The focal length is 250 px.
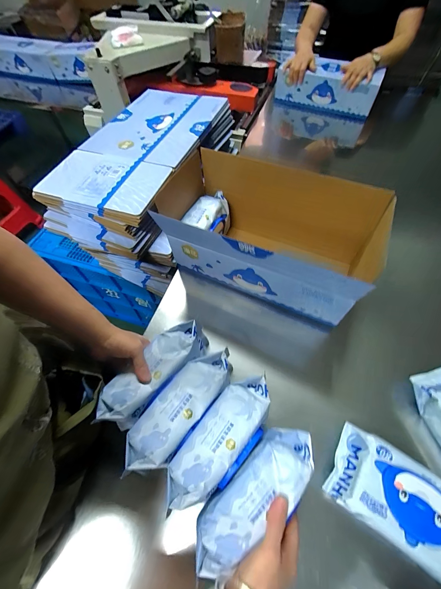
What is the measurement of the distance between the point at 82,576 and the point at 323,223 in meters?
0.84

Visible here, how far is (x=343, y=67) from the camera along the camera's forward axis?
943 mm

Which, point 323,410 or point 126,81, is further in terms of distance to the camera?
point 126,81

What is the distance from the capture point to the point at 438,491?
0.34 meters

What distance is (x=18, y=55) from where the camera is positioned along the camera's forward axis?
5.234 ft

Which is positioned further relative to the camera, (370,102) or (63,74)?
(63,74)

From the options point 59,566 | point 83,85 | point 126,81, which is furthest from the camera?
point 83,85

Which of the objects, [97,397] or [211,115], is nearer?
[97,397]

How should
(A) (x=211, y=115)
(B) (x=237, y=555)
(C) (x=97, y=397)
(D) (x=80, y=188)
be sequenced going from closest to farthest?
(B) (x=237, y=555) → (C) (x=97, y=397) → (D) (x=80, y=188) → (A) (x=211, y=115)

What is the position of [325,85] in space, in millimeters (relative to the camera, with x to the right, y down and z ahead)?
(420, -830, 973)

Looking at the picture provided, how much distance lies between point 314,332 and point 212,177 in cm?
45.3

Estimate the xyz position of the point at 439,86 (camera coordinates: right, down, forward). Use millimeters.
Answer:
(1593, -1507, 1756)

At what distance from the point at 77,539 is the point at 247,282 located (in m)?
0.61

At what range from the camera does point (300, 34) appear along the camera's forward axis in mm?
1058

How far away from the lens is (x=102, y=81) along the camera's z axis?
1.07 m

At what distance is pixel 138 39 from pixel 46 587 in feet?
5.38

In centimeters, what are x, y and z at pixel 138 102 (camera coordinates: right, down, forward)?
(-27.7, -65.0, 84.3)

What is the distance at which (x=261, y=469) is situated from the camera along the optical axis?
13.04 inches

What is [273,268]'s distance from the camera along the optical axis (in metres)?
0.46

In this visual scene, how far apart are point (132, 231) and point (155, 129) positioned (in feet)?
1.25

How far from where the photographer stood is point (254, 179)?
1.866 feet

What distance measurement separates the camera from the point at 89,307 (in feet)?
1.24

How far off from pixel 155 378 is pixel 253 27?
258.5 cm
